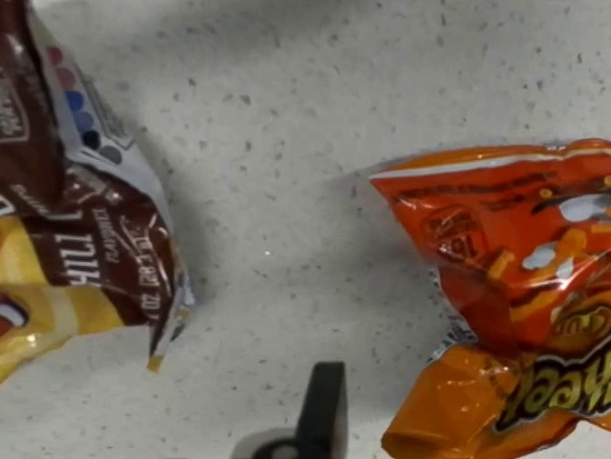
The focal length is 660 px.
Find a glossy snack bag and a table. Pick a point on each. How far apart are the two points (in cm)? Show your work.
Glossy snack bag: pixel (566, 309), depth ≈ 19.7 cm
Table: pixel (267, 217), depth ≈ 22.1 cm
Gap across the image ≈ 9.9 cm
Depth gap = 22.1 − 19.7 = 2.4 cm
Distance = √(gap across the image² + depth gap²) = √(9.9² + 2.4²) = 10.2 cm
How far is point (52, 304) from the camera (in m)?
0.197
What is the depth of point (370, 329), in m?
0.252
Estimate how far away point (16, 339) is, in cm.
20.7
